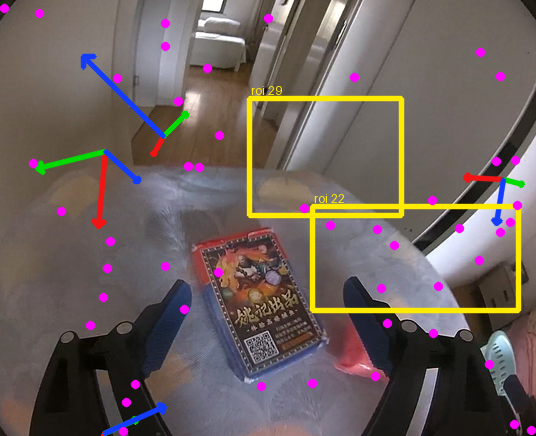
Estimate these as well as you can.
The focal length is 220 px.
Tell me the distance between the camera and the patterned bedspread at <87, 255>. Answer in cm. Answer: around 12.2 cm
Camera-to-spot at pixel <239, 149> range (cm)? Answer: around 158.0 cm
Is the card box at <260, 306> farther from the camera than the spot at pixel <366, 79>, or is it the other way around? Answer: the spot at pixel <366, 79>
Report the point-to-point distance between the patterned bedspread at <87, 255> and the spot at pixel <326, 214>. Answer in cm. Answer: around 21.0 cm
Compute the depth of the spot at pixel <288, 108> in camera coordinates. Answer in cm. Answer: around 96.5 cm
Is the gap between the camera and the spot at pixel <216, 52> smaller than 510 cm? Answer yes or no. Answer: yes
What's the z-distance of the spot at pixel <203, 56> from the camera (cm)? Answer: around 249.8 cm
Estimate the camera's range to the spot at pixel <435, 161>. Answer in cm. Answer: around 43.5 cm
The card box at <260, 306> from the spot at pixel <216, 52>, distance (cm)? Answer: around 347.2 cm
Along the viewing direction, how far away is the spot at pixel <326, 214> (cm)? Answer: around 20.8 cm
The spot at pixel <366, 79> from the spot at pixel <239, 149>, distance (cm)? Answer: around 108.9 cm
